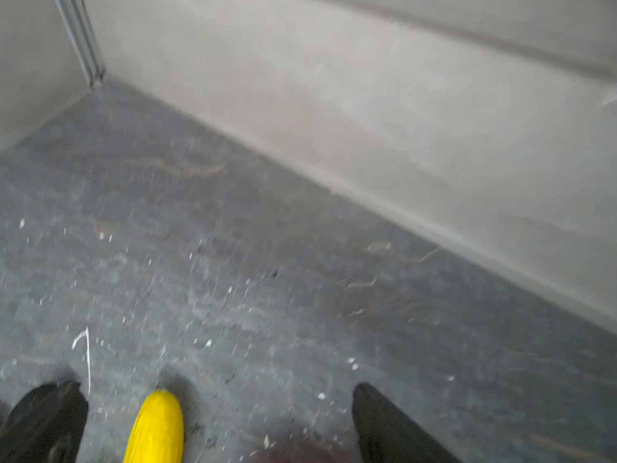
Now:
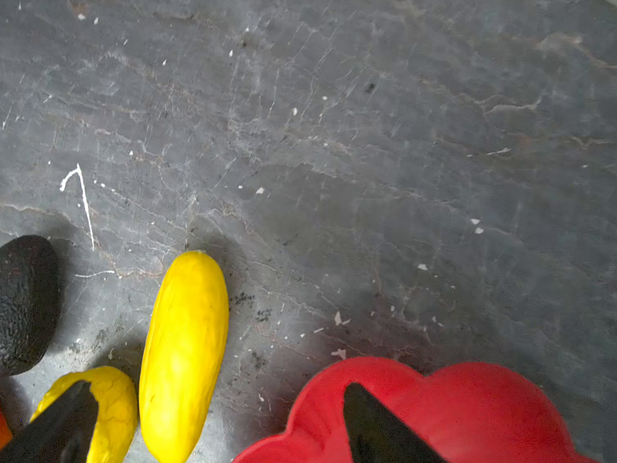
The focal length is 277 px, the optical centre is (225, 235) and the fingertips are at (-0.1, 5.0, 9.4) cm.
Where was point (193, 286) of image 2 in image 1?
[157, 417]
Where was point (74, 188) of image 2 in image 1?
[81, 346]
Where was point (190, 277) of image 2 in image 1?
[155, 411]
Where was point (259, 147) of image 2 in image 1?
[207, 313]
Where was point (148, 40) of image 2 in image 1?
[141, 249]
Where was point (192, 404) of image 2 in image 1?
out of view
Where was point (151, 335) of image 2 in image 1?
[125, 460]
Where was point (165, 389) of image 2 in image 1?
out of view
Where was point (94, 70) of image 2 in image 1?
[105, 267]
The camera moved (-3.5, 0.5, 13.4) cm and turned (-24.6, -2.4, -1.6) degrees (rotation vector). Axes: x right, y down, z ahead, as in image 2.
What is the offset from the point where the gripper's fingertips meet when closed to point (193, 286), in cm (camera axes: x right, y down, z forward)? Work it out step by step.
Match in image 1: (157, 417)
Lens distortion: small
Without the rotation = (157, 417) rotated by (24.6, 2.4, 1.6) degrees = (176, 275)
Disparity in x = 176 - 193 = -17 px
Pixels from centre = 176 - 225 = -49 px
Depth = (focal length * move right - pixels from centre * move ahead) / disparity = (277 * (-3.5) - (-49) * 13.4) / (-17) = (-969.5 - (-656.6)) / (-17) = -312.9 / (-17) = 18.4 cm
Right of the camera ~ -2.1 cm
Down from the camera ~ 3.2 cm
From the fingertips = (right, down, depth) - fingertips = (-2.1, 3.2, 18.4) - (-0.1, 5.0, 9.4) = (-2.0, -1.8, 9.0) cm
Would the fingertips close on that exact spot? no
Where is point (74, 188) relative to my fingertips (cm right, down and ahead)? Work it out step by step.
Match in image 1: (81, 346)
Lens distortion: small
Without the rotation = (81, 346) rotated by (24.6, 2.4, 1.6) degrees = (103, 217)
Disparity in x = 103 - 74 = 29 px
Pixels from centre = 103 - 225 = -122 px
Depth = (focal length * move right - pixels from centre * move ahead) / disparity = (277 * (-3.5) - (-122) * 13.4) / 29 = (-969.5 - (-1634.8)) / 29 = 665.3 / 29 = 22.9 cm
Right of the camera ~ -12.5 cm
Down from the camera ~ -3.6 cm
From the fingertips = (right, down, depth) - fingertips = (-12.5, -3.6, 22.9) - (-0.1, 5.0, 9.4) = (-12.4, -8.6, 13.5) cm
Would the fingertips close on that exact spot? no
